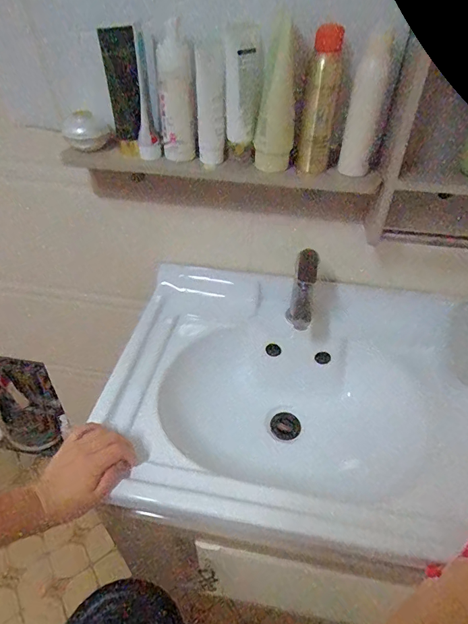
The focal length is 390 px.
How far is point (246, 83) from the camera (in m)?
0.52
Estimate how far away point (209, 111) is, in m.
0.54
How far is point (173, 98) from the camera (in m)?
0.53
